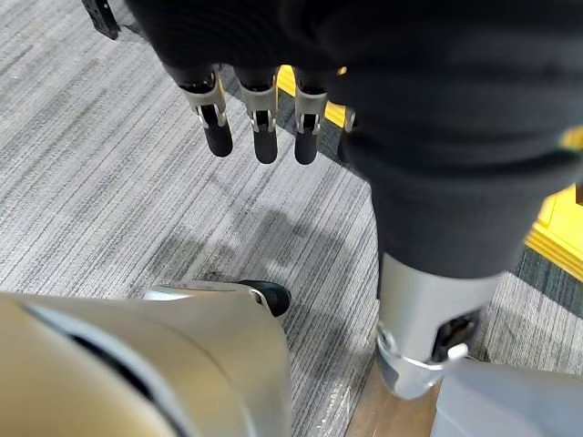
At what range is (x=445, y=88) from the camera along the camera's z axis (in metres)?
0.05

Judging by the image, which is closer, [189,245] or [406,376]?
[406,376]

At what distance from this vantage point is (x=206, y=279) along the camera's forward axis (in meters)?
0.49

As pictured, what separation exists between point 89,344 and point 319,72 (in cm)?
11.9

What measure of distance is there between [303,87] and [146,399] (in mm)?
138

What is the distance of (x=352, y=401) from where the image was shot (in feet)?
1.60

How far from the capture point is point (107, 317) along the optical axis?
11.3 centimetres

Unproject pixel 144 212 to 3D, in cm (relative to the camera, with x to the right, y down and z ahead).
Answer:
(-28.7, -2.5, 51.2)

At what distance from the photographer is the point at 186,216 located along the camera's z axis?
1.700 feet

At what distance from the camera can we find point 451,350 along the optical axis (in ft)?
0.31

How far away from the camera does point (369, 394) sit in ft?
1.62

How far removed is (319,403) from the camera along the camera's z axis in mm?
477

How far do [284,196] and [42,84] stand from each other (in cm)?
53.0

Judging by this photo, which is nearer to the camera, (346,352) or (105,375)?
(105,375)

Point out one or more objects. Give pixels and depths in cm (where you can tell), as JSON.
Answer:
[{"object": "grey carpet", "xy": [109, 191], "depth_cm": 51.4}, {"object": "yellow strip", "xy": [558, 239]}]

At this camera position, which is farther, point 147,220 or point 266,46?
point 147,220

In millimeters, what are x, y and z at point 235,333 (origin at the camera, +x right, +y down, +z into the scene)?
(-36, 61, 157)

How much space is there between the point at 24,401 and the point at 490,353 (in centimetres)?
66.0
